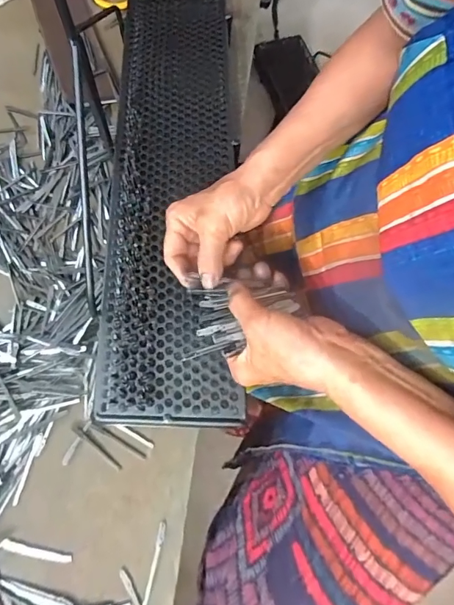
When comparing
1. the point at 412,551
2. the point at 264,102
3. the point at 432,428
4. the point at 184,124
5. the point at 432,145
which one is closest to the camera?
the point at 432,145

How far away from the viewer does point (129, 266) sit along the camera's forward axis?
428mm

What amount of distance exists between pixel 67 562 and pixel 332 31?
4.907ft

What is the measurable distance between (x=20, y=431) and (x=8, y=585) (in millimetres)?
131

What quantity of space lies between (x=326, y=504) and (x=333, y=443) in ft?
0.165

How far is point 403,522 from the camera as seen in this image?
16.61 inches

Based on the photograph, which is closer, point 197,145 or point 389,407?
point 389,407

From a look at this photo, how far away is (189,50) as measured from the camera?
19.41 inches

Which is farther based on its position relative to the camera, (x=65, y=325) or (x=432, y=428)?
(x=65, y=325)

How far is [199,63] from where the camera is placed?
0.493 m

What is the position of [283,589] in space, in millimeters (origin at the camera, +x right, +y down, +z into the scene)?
(38, 231, 419)

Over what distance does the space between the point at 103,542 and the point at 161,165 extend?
15.63 inches

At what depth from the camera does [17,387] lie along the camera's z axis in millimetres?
452

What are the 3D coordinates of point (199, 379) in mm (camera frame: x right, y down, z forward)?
(-33, 66, 420)

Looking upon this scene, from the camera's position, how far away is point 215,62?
0.498m

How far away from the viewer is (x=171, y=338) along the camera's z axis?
16.58 inches

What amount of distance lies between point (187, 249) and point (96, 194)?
0.201 m

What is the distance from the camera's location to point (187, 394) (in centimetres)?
41.5

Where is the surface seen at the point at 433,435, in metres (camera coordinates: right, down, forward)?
(0.126, 0.077, 0.314)

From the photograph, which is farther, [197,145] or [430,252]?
[197,145]

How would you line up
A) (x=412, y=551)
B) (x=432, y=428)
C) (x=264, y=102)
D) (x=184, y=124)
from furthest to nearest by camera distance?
(x=264, y=102) > (x=184, y=124) > (x=412, y=551) > (x=432, y=428)

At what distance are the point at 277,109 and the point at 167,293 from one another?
926 mm

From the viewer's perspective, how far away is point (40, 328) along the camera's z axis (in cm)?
46.4
